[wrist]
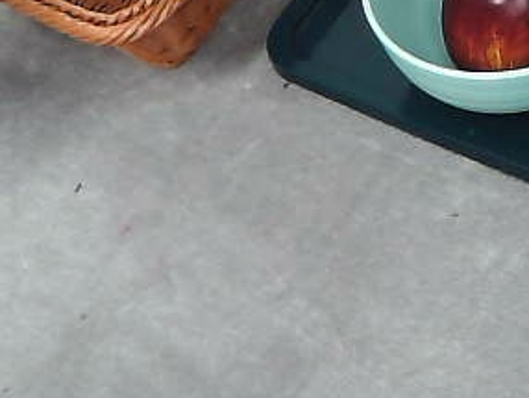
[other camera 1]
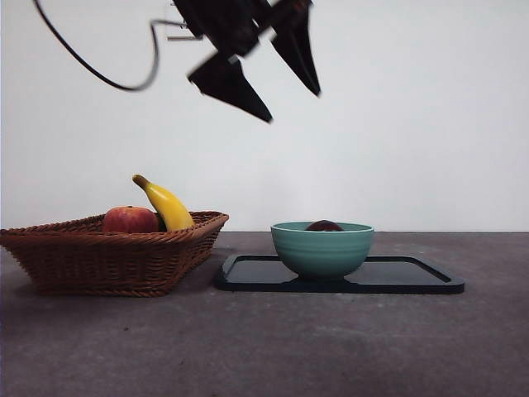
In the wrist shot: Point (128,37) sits 401 mm from the camera.
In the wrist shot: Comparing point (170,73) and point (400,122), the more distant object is point (170,73).
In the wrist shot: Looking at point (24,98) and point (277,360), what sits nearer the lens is point (277,360).
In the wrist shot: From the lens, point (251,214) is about 398 mm away.
